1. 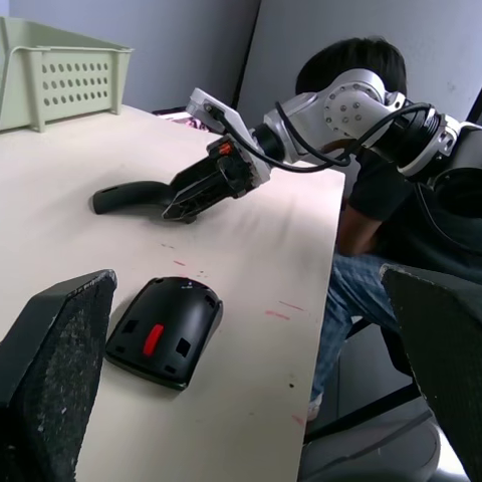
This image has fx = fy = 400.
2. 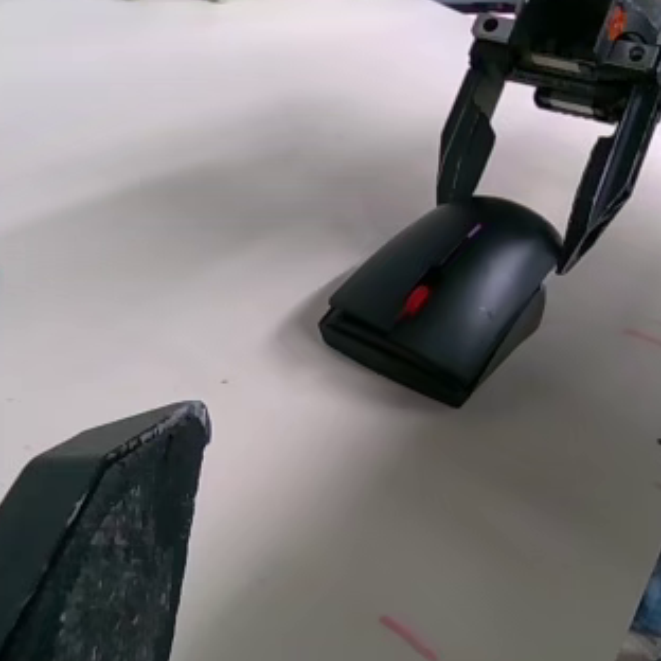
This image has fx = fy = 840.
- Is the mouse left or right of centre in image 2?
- Right
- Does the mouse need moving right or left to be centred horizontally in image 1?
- Right
